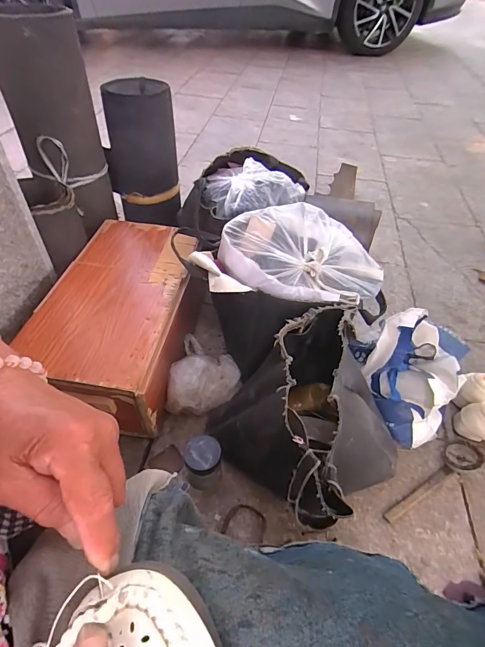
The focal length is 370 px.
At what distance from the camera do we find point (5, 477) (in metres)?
0.196

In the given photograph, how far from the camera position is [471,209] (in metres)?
1.298

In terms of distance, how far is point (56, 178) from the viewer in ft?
2.566

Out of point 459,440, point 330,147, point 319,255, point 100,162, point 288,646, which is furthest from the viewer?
point 330,147

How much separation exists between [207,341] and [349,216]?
538 millimetres

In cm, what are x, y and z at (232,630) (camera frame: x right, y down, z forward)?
(-0.6, 16.6, 19.9)

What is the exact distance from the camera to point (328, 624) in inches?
7.87

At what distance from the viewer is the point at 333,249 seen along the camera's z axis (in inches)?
27.09

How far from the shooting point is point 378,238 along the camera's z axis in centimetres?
122.1

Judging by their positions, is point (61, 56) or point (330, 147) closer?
point (61, 56)

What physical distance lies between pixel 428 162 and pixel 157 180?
1.242m

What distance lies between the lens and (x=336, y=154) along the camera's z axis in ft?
5.552

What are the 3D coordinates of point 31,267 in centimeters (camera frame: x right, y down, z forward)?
(-40.8, -10.7, 71.0)

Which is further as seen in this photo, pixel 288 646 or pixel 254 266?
pixel 254 266

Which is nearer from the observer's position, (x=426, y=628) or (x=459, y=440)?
(x=426, y=628)

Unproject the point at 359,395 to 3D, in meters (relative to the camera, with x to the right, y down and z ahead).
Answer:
(0.187, 0.114, 0.584)

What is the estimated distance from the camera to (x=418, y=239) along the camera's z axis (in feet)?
3.944

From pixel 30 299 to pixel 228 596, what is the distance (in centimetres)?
67.7

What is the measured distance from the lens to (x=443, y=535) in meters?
0.620

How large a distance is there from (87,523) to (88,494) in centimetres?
1.5

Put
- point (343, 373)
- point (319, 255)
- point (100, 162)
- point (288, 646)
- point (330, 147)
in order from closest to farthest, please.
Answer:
1. point (288, 646)
2. point (343, 373)
3. point (319, 255)
4. point (100, 162)
5. point (330, 147)

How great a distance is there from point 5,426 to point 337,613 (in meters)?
0.214

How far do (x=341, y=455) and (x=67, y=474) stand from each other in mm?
393
